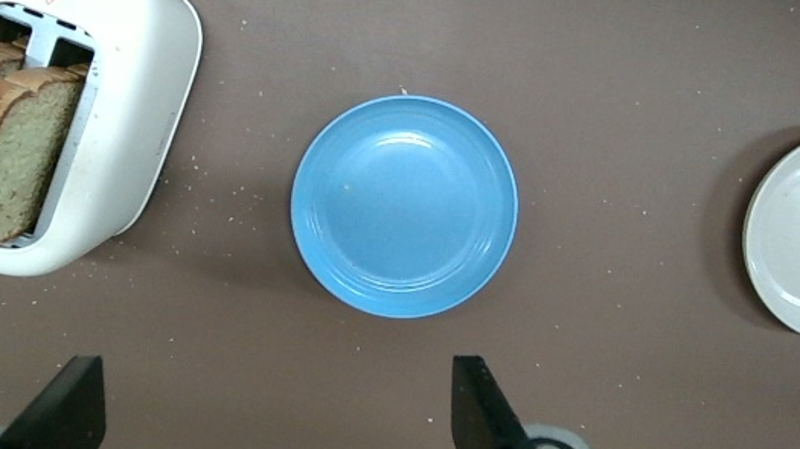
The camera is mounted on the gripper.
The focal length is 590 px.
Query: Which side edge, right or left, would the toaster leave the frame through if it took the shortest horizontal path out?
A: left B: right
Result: A: left
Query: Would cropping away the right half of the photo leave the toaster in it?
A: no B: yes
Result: B: yes
